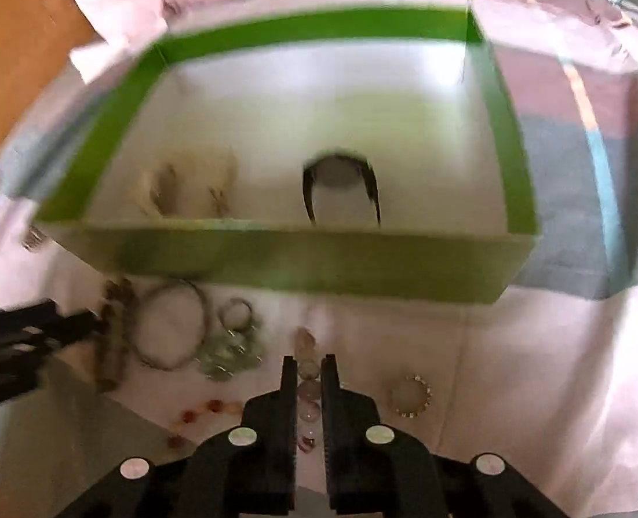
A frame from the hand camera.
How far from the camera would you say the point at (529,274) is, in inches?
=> 7.1
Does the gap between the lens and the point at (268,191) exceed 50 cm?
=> Nope.
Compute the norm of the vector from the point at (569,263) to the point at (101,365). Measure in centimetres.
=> 30.8
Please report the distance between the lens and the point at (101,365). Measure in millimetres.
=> 203
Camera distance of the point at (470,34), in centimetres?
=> 21.0
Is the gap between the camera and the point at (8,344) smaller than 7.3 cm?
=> Nope.
